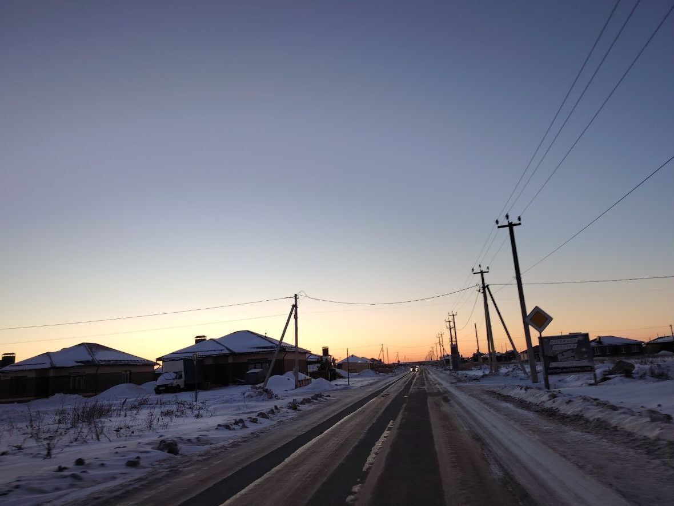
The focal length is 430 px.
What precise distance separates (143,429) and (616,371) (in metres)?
21.4

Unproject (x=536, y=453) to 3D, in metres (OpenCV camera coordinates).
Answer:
(3.53, 3.54, 7.63)

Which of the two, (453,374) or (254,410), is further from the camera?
(453,374)

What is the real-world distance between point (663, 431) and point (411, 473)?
5.09 meters

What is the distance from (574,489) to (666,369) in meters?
18.5

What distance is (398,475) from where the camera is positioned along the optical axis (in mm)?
6719

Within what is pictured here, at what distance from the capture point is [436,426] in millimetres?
12070

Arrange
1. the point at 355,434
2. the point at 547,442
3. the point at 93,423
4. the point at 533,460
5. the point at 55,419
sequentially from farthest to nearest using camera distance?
the point at 55,419
the point at 93,423
the point at 355,434
the point at 547,442
the point at 533,460

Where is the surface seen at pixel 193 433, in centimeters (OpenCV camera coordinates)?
(-418, 527, 1261)

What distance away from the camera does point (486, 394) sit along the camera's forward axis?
73.0 ft

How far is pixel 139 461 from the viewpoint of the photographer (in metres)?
8.89

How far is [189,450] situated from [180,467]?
2.08 metres

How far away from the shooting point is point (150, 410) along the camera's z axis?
23.0m

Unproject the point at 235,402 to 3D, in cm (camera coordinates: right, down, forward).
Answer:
(-632, 927, 2675)

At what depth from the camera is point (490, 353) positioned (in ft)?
153

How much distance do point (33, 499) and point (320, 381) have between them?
4062 centimetres

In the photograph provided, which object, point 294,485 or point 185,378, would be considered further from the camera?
point 185,378

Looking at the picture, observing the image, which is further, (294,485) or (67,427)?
(67,427)

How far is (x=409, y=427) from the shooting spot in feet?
40.0

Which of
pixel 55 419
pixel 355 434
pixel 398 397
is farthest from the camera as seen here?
pixel 398 397

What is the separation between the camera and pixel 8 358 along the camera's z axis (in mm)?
61312

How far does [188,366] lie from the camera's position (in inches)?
1737

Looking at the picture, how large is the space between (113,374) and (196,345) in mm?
10451
